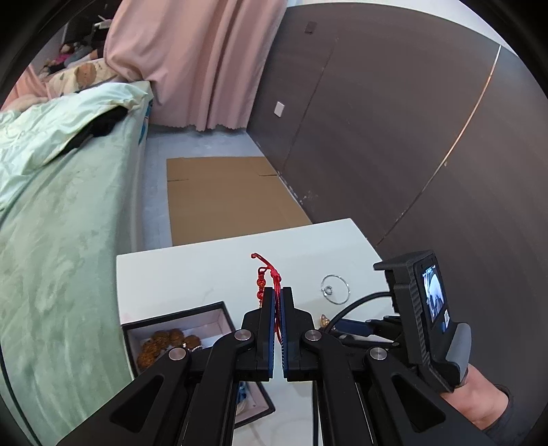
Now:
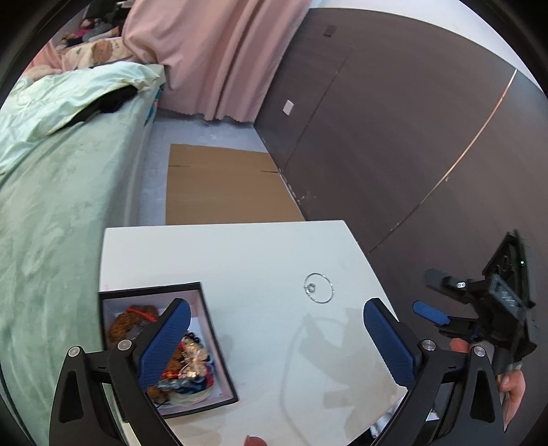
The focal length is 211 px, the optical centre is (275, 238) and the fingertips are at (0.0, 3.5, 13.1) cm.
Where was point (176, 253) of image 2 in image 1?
[191, 274]
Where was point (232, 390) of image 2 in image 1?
[267, 400]
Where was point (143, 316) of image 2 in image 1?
[169, 340]
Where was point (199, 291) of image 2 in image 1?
[223, 310]
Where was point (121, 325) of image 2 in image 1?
[149, 353]
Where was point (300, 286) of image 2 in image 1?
[317, 290]
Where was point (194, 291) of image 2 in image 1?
[217, 310]
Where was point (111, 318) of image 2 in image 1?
[138, 347]
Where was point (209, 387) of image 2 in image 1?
[243, 399]
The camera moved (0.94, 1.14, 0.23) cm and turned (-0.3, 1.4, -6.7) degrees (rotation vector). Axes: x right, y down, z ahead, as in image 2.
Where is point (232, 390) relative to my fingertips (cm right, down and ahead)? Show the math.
In image 1: (267, 400)
Lens distortion: too large to triangulate
Estimated depth ≈ 14.1 cm
Right of the camera ≈ -3.6 cm
Down from the camera ≈ 12.7 cm
Offset = (right, down, depth) - fingertips = (-3.6, 12.7, 14.1) - (0.0, 3.5, 13.1) = (-3.6, 9.2, 1.0) cm
Between the fingers? no
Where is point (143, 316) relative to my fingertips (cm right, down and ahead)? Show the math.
In image 1: (169, 340)
Lens distortion: too large to triangulate
Estimated depth ≈ 16.5 cm
Right of the camera ≈ -12.8 cm
Down from the camera ≈ 7.5 cm
Offset = (right, down, depth) - fingertips = (-12.8, 7.5, 16.5) - (0.0, 3.5, 13.1) = (-12.8, 4.0, 3.4) cm
Between the fingers? no
